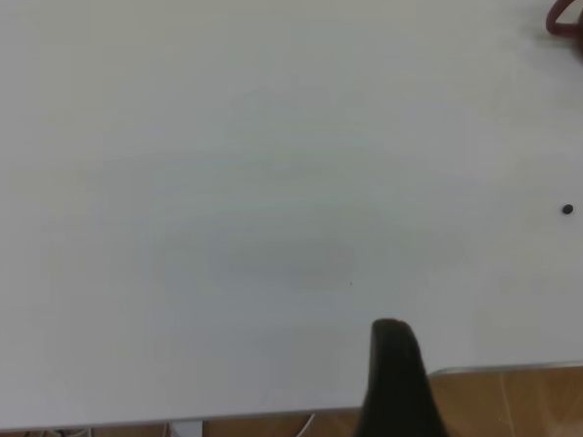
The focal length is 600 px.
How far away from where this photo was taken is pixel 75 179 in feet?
1.785

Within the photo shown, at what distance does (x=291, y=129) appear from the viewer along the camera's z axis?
0.563m

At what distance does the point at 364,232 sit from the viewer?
515mm

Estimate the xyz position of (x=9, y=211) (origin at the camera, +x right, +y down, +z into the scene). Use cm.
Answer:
(-24.7, -0.6, 53.2)

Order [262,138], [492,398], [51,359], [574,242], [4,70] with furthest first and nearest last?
[492,398], [4,70], [262,138], [574,242], [51,359]

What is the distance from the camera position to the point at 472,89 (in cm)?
57.8

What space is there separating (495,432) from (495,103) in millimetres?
773

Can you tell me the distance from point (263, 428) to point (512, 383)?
0.485 m

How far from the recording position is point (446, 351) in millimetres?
470

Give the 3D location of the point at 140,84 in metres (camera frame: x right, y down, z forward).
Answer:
(-0.147, -0.131, 0.589)

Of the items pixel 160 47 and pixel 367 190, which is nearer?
pixel 367 190

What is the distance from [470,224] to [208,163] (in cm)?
23.9

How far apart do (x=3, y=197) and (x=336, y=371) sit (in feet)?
1.077

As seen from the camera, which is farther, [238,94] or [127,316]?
[238,94]

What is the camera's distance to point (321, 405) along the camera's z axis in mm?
453

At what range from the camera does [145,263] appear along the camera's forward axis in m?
0.507

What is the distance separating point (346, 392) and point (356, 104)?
1.639 ft

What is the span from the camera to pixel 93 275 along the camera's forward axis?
50.4 cm

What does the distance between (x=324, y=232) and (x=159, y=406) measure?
0.192 meters

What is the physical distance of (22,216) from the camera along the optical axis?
529 millimetres

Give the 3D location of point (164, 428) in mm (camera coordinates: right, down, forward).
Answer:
(-233, 389, 1111)

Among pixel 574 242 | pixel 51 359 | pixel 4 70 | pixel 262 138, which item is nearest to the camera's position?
pixel 51 359

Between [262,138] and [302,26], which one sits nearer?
[262,138]
